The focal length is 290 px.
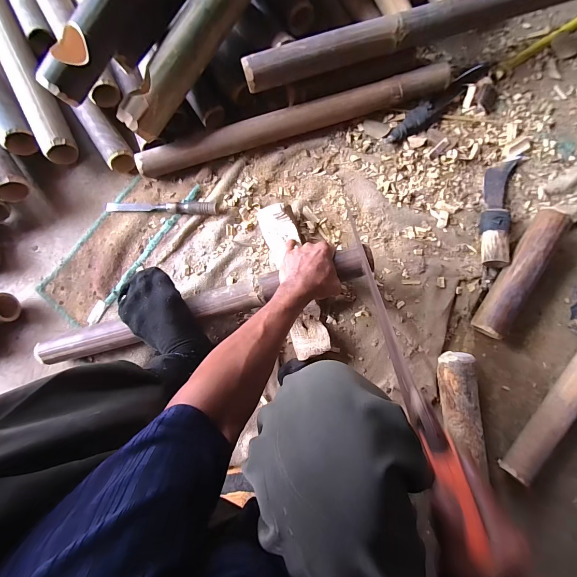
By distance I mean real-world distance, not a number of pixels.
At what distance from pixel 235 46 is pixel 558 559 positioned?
3.820ft

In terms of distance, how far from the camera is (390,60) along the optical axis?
566mm

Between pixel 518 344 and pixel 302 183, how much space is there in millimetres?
543

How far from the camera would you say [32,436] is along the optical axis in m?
0.225

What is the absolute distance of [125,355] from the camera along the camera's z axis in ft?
1.949

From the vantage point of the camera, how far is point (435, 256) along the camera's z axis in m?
0.597

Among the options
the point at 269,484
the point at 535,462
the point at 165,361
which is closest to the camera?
the point at 269,484

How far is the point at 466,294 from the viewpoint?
0.579 meters

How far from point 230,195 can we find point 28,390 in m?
0.474

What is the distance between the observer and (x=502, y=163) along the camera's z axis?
598 millimetres

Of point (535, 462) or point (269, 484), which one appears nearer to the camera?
point (269, 484)

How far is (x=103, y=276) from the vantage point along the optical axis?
0.615m

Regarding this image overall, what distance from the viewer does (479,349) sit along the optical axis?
22.90 inches

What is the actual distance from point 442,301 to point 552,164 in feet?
1.193

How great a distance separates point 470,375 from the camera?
52.2cm

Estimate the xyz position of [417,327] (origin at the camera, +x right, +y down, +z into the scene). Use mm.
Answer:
(259, 78, 582)

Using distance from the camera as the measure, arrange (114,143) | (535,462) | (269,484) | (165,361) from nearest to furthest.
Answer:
(269,484) → (165,361) → (535,462) → (114,143)

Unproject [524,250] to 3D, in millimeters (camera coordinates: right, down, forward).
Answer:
(442, -70, 544)

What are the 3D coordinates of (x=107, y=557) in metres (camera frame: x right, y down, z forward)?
(-0.102, 0.152, 0.164)

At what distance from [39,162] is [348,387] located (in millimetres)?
808

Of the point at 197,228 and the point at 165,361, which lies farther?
the point at 197,228

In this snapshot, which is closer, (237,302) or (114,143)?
(237,302)

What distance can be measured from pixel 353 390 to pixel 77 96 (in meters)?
0.626
